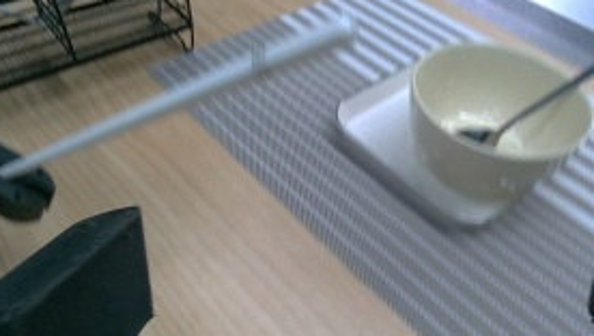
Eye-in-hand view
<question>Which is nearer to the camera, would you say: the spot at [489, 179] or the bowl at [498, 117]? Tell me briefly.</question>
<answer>Going with the spot at [489, 179].</answer>
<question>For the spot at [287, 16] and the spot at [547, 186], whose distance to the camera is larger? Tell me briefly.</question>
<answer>I'd go with the spot at [287, 16].</answer>
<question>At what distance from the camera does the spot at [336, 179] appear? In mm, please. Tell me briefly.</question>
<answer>Roughly 339 millimeters from the viewpoint.</answer>
